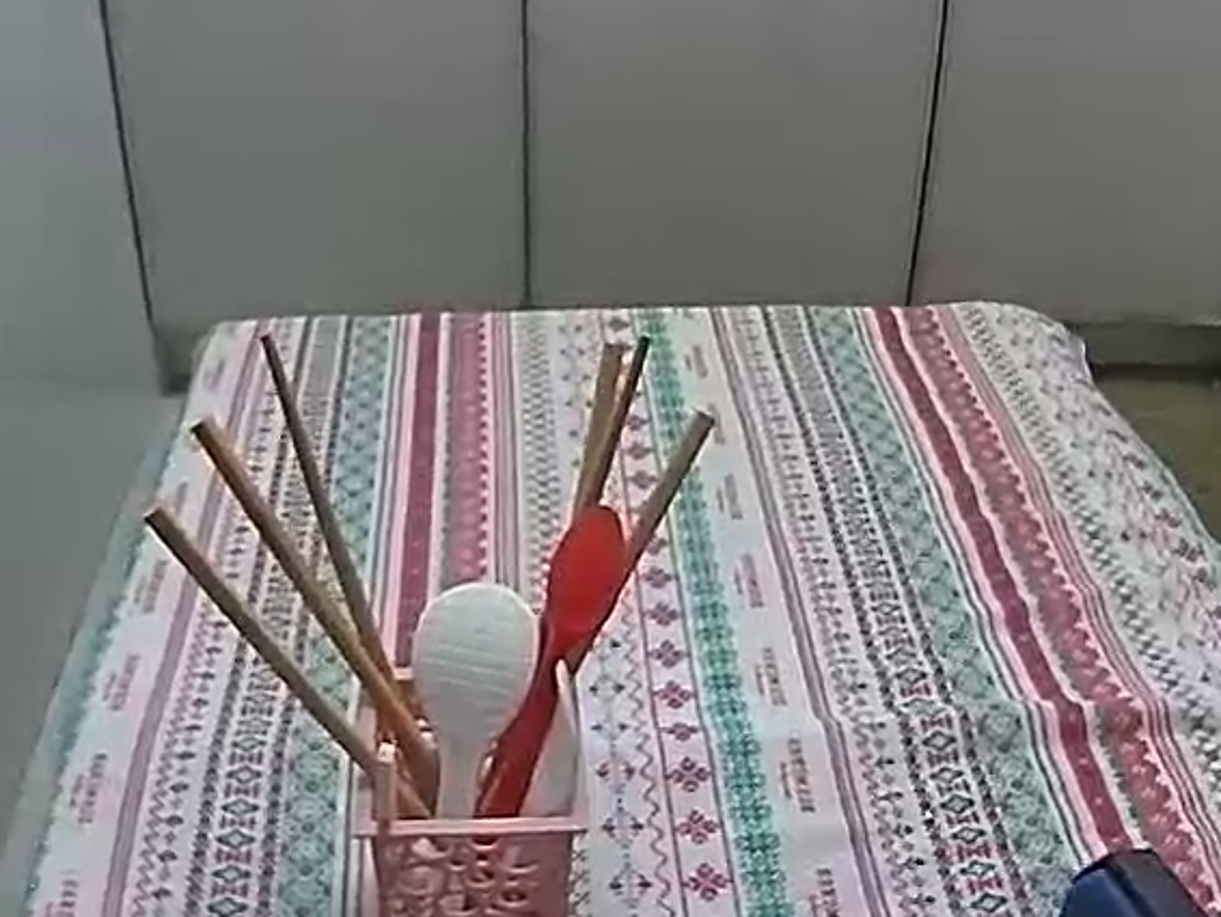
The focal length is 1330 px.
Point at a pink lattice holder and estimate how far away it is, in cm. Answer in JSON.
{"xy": [462, 894], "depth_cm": 45.8}
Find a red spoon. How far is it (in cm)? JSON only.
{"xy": [581, 581], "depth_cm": 44.6}
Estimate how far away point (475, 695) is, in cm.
46.4
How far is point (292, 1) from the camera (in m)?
1.17
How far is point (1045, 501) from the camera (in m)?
0.73
